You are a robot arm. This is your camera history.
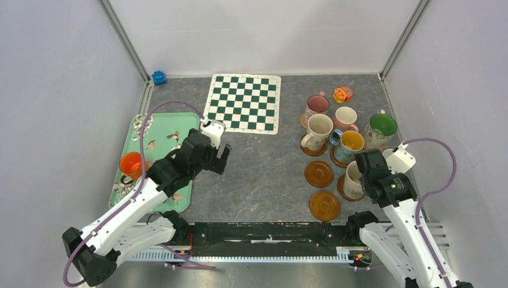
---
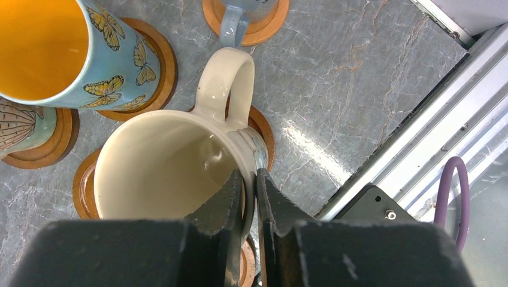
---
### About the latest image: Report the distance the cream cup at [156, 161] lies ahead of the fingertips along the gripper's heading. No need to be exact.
2 cm

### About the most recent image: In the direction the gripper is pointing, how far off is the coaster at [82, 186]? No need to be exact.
6 cm

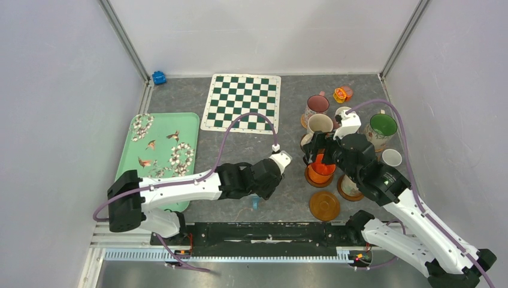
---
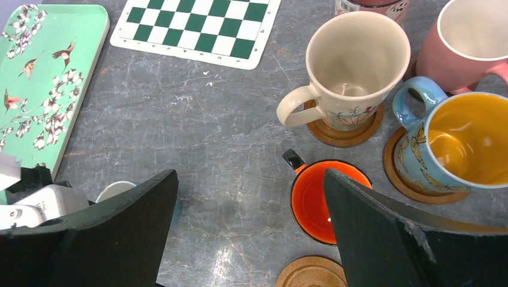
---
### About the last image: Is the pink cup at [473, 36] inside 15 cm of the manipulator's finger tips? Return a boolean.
false

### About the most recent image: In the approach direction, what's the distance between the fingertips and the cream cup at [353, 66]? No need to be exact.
20 cm

